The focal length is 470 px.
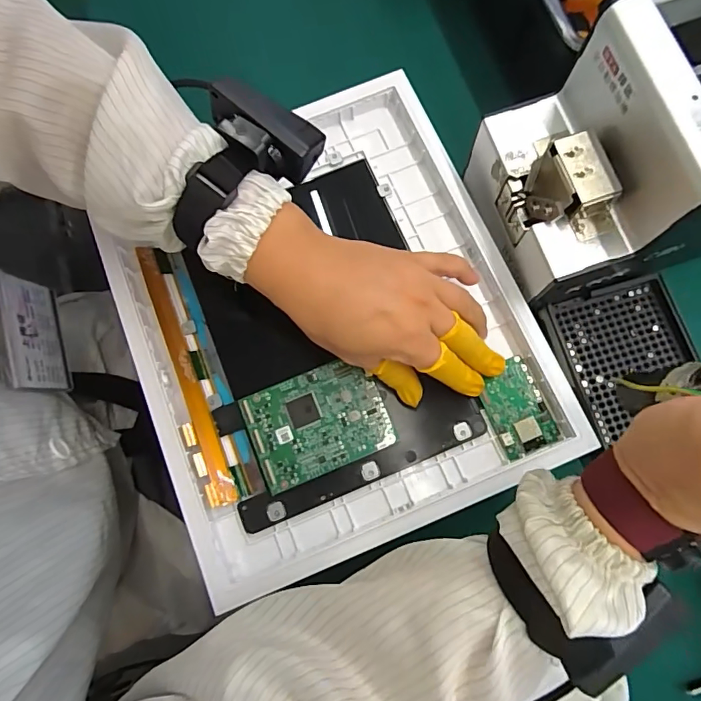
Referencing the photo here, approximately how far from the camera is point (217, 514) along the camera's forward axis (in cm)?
32.1

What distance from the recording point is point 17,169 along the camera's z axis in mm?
265

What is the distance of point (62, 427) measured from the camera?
1.245 ft

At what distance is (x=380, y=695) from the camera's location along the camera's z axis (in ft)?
0.764

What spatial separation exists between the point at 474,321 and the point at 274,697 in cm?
24.0

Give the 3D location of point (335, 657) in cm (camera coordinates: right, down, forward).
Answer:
(-0.8, 16.1, 24.6)

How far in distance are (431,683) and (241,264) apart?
236mm

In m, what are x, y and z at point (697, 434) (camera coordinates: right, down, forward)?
(0.125, 0.030, 0.169)

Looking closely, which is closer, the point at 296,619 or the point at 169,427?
the point at 296,619

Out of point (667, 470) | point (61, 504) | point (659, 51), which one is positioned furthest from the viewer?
point (61, 504)

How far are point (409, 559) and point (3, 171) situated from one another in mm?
316

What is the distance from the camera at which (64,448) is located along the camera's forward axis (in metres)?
0.365

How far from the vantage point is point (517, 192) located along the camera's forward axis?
30.9 cm

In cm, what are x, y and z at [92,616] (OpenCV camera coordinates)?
(-18.9, 19.5, 34.3)

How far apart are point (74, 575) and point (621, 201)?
405mm

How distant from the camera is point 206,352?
34.9cm

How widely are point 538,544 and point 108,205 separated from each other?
28.1 cm

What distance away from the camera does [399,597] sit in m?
0.240

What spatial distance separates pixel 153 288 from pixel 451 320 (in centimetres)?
22.2

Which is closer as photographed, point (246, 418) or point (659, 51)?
point (659, 51)

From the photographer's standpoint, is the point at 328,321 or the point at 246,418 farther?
the point at 246,418

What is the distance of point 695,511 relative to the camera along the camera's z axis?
18.6 cm

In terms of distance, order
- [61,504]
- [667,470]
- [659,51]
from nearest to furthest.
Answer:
[667,470] → [659,51] → [61,504]
